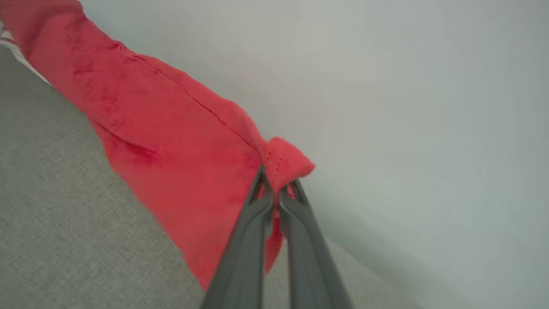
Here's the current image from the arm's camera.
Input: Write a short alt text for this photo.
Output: A dark two-fingered gripper reaches the end of a long piece of red fabric lying on a grey surface beside a pale wall.
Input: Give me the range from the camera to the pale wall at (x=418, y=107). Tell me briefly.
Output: The pale wall at (x=418, y=107) sits 24.5cm from the camera.
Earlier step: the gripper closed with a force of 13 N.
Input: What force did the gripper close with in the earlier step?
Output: 13 N
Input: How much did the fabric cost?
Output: The photo doesn't show what the fabric cost, so I can't tell.
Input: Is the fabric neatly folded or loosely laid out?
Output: Loosely laid out
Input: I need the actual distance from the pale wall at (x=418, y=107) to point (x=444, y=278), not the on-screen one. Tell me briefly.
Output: The distance of the pale wall at (x=418, y=107) from point (x=444, y=278) is about 32.3cm.
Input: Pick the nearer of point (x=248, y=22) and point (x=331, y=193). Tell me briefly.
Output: Of point (x=331, y=193) and point (x=248, y=22), the one nearer the lens is point (x=248, y=22).
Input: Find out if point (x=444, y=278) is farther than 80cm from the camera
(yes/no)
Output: no
